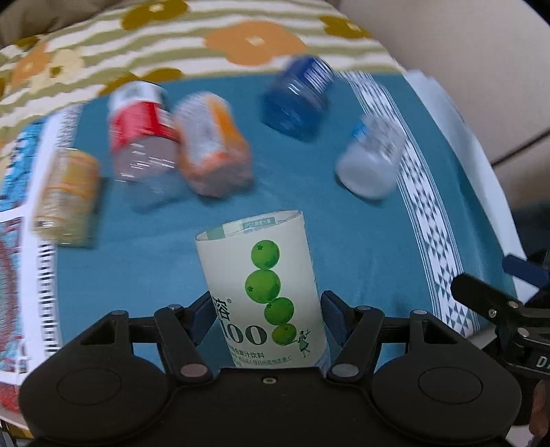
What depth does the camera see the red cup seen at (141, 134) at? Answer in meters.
It's roughly 0.178 meters from the lens.
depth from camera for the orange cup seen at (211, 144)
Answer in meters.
That's 0.184 meters.
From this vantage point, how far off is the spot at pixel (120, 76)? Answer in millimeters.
499 millimeters, roughly.
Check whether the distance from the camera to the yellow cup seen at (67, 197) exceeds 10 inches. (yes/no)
no
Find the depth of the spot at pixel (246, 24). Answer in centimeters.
I'd estimate 60.1 centimeters.
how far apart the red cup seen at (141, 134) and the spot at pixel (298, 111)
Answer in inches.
Somewhere around 5.9 inches.
